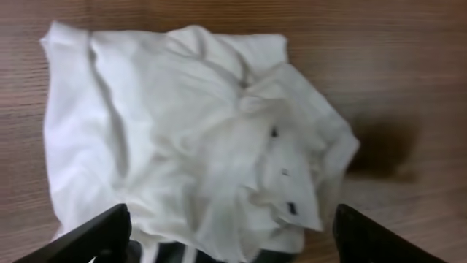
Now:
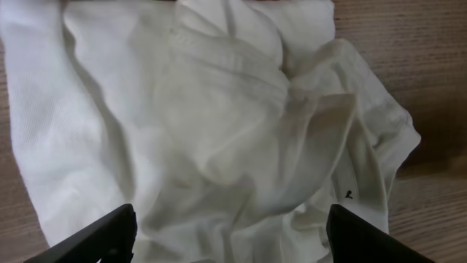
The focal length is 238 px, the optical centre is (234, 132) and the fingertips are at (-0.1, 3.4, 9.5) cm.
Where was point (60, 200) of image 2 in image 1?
[68, 176]
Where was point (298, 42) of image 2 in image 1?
[258, 65]
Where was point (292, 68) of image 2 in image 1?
[251, 82]
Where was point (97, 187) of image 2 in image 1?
[100, 163]
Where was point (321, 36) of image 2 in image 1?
[274, 61]
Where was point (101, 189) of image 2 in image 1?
[103, 165]
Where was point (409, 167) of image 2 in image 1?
[360, 171]
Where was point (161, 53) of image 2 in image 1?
[152, 67]
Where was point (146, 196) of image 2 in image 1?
[135, 175]
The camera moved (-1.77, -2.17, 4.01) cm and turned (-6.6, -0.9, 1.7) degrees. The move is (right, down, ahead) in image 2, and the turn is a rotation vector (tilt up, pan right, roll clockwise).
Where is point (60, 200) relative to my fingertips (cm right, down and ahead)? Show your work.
Match in image 1: (68, 176)
Lens distortion: small
Corrected for the turn = (68, 176) rotated by (6.6, 0.9, -1.7) degrees = (77, 153)
Disparity in y = 153 − 200 = -47 px
Pixels from centre = 153 − 132 = 21 px
Depth = (focal length × move down − pixels from centre × move ahead) / disparity = (238 × (-2.17) − 21 × 4.01) / (-47) = (-516.46 − 84.21) / (-47) = -600.67 / (-47) = 12.8 cm
Right of the camera = (x − centre x) × depth / focal length = (60 − 234) × 12.8 / 238 = -9.4 cm
Down from the camera = (y − centre y) × depth / focal length = (200 − 132) × 12.8 / 238 = 3.7 cm
Offset = (right, down, depth) − fingertips = (-9.4, 3.7, 12.8) − (-0.1, 3.4, 9.5) = (-9.3, 0.3, 3.3) cm
Is that point where the fingertips would close? no
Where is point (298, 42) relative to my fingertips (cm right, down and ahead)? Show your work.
Match in image 1: (258, 65)
Lens distortion: small
Corrected for the turn = (258, 65) rotated by (6.6, 0.9, -1.7) degrees = (260, 33)
Disparity in x = 260 − 298 = -38 px
Pixels from centre = 260 − 234 = 26 px
Depth = (focal length × move right − pixels from centre × move ahead) / disparity = (238 × (-1.77) − 26 × 4.01) / (-38) = (-421.26 − 104.26) / (-38) = -525.52 / (-38) = 13.8 cm
Right of the camera = (x − centre x) × depth / focal length = (298 − 234) × 13.8 / 238 = 3.7 cm
Down from the camera = (y − centre y) × depth / focal length = (42 − 132) × 13.8 / 238 = -5.2 cm
Offset = (right, down, depth) − fingertips = (3.7, -5.2, 13.8) − (-0.1, 3.4, 9.5) = (3.8, -8.6, 4.3) cm
Is that point where the fingertips would close? no
